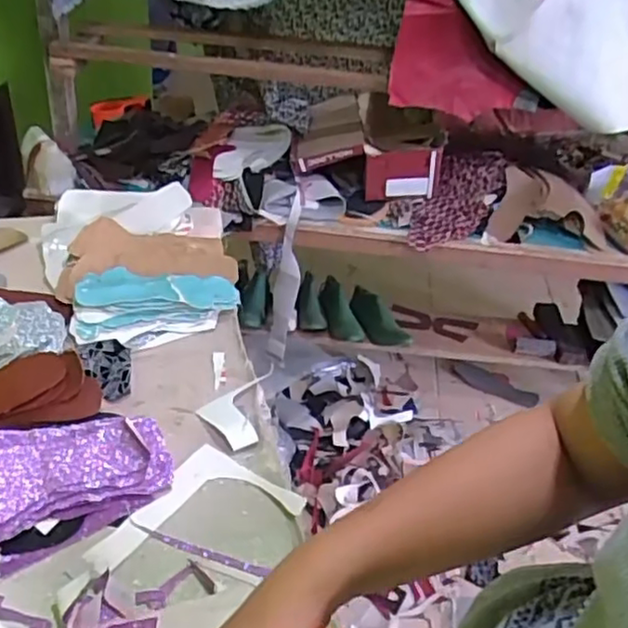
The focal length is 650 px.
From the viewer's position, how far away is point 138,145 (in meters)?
1.28

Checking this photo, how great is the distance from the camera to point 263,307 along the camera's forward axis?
1603mm

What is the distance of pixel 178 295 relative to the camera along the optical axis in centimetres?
79.0

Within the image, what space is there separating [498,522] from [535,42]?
38.23 inches

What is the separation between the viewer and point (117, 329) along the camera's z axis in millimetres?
764

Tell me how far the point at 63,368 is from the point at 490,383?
4.796 ft

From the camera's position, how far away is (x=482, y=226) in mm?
1301

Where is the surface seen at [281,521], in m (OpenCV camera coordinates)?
(-0.033, 0.190, 0.598)

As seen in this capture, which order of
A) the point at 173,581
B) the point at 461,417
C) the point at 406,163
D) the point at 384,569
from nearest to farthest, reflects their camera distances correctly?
1. the point at 384,569
2. the point at 173,581
3. the point at 406,163
4. the point at 461,417

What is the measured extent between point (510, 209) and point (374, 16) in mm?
518

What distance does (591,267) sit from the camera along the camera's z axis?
1343 mm

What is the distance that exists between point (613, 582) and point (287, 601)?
0.16m

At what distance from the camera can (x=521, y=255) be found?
4.265 feet

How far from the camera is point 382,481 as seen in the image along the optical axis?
1.58 meters

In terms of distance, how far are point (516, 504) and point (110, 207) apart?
716 mm

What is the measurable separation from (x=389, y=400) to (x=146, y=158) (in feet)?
3.09

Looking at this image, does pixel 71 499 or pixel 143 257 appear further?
pixel 143 257

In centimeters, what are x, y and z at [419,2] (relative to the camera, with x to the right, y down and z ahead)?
(18.3, -55.5, 117.5)

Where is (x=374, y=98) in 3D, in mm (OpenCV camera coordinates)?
(128, -475, 1443)

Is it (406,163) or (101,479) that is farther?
(406,163)

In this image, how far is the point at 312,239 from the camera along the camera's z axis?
130.9 centimetres

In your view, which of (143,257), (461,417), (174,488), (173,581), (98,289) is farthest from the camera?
(461,417)

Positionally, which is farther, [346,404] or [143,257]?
[346,404]
